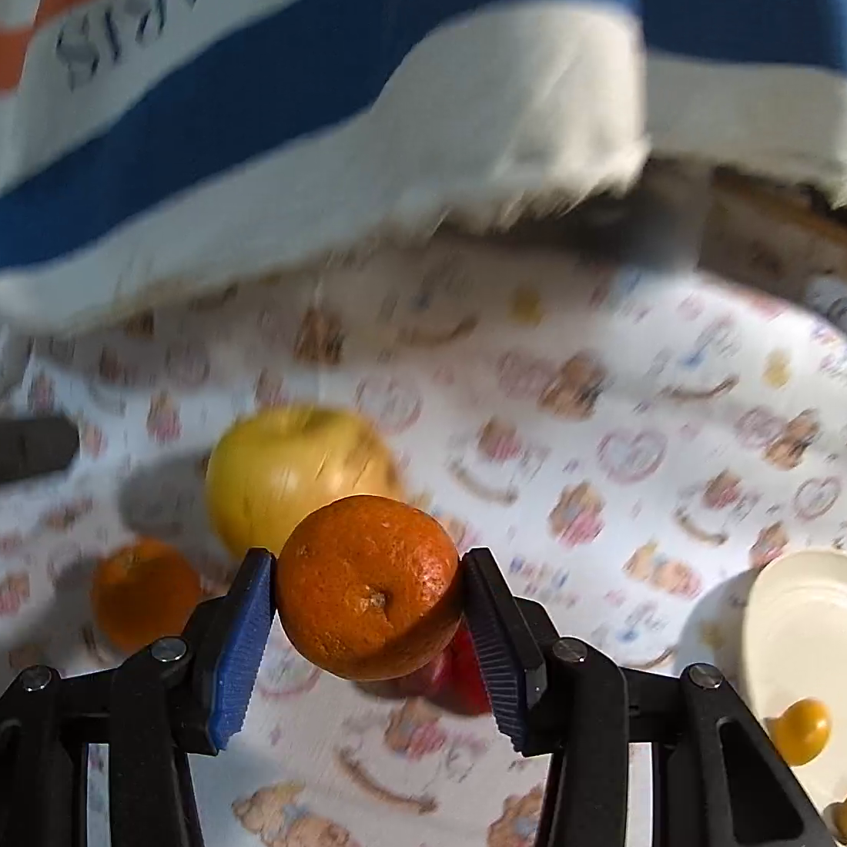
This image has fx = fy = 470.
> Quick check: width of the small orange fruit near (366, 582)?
approx. 4.5 centimeters
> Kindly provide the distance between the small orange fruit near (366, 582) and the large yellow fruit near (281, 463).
approx. 8.6 centimeters
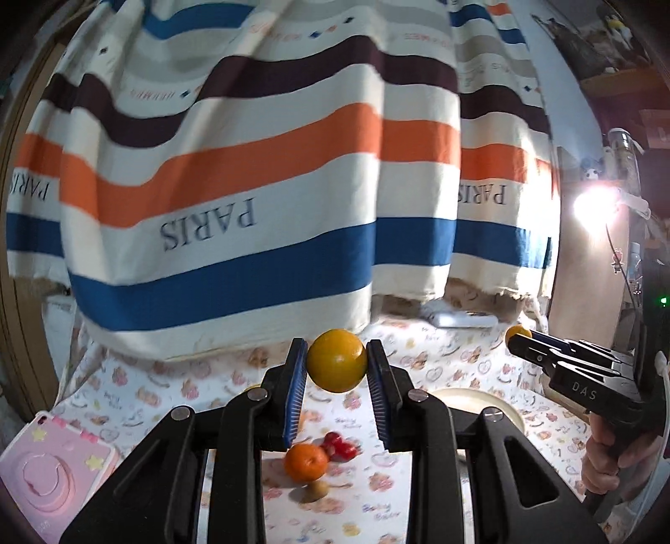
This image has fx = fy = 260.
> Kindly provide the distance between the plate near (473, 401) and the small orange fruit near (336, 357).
approx. 43.1 centimeters
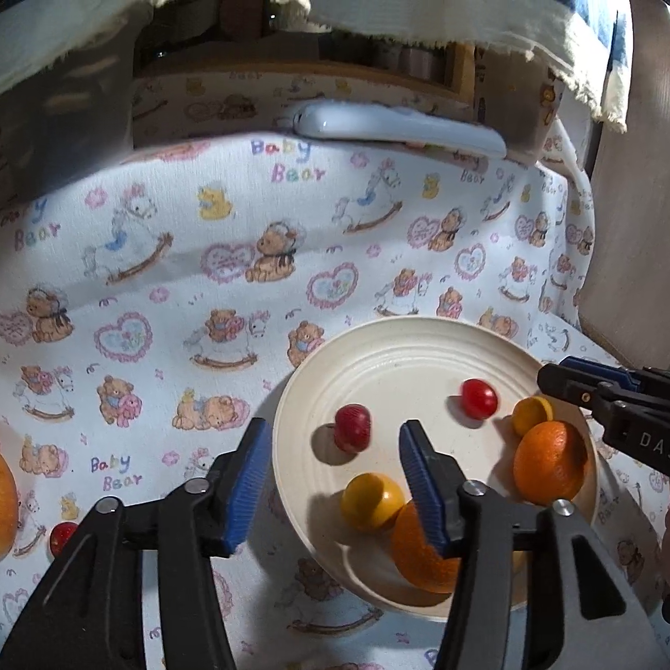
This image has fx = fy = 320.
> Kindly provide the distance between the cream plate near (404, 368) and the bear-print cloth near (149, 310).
approx. 16.3 centimeters
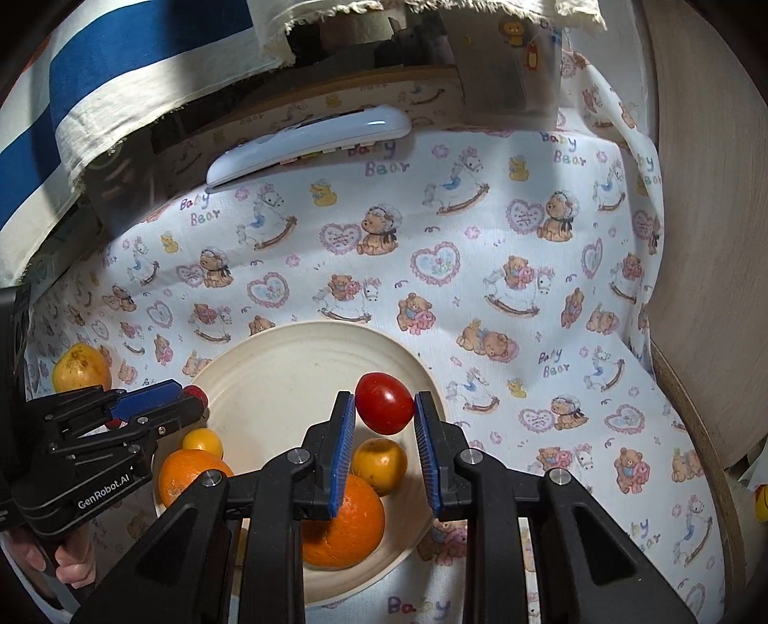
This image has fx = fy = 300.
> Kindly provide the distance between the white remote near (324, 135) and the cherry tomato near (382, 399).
approx. 14.2 centimeters
